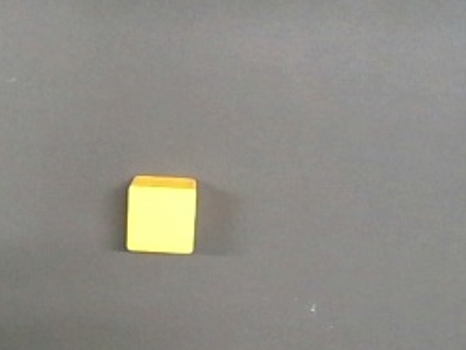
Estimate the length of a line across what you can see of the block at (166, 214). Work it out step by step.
Physical size ~ 5.5 cm
Edges: (124, 214), (198, 214)
Size in the image = 198 - 124 = 74 px
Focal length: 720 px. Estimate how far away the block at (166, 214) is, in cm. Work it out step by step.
Distance from the camera = focal length * physical size / size in the image = 720 * 5.5 / 74 = 53.5 cm
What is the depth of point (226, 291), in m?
0.60
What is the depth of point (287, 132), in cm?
58.0
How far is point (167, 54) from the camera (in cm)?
56.9
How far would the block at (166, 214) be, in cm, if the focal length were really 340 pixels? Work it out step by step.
Distance from the camera = focal length * physical size / size in the image = 340 * 5.5 / 74 = 25.3 cm
